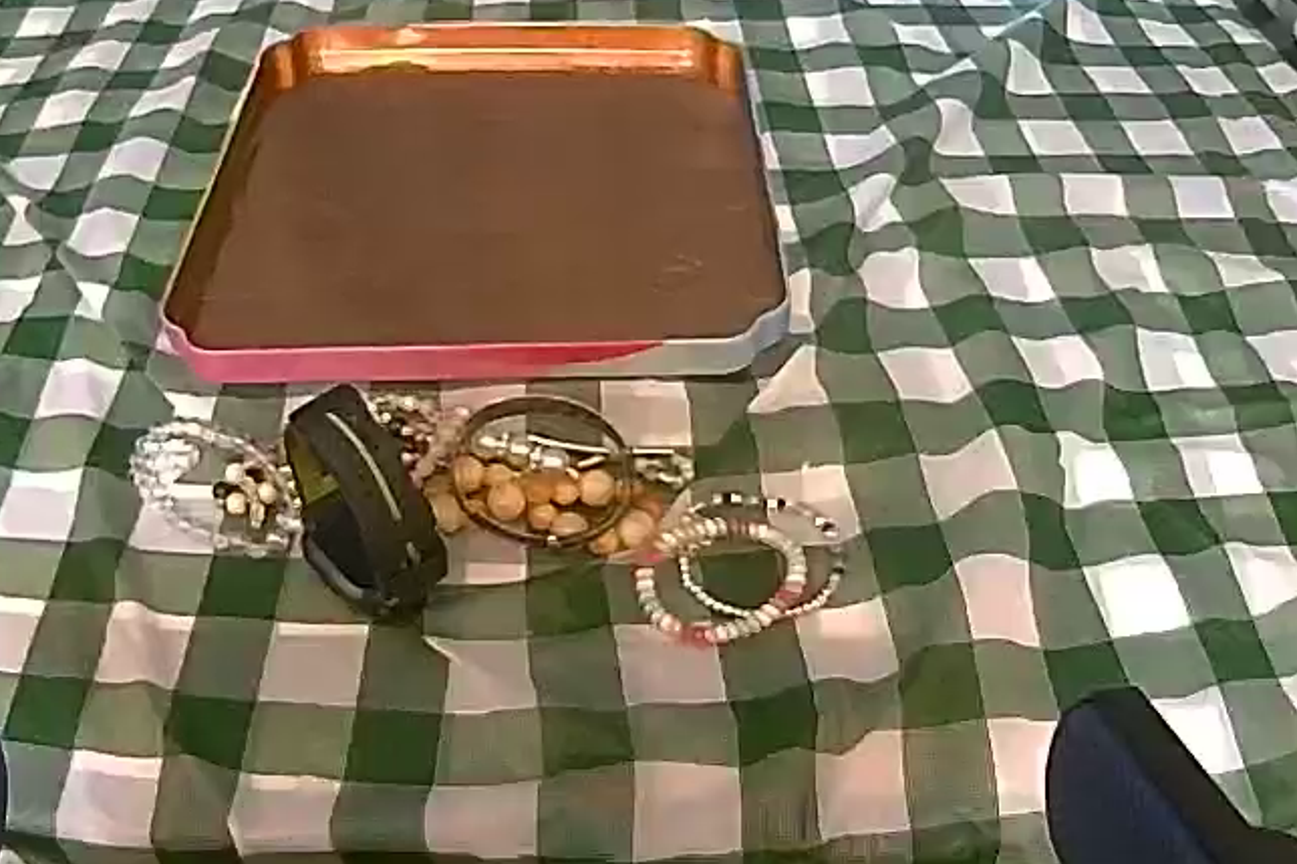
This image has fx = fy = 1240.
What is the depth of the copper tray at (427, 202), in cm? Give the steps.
Physical span: about 26.1 cm
Opposite edges: (200, 206), (769, 195)
Apparent span = sqrt((769 - 200)^2 + (206 - 195)^2) = 569 px
Depth = focal length * physical span / apparent span = 1240 * 26.1 / 569 = 56.9 cm
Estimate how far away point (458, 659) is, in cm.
38.2
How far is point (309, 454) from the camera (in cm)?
39.4
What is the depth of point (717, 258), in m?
0.524
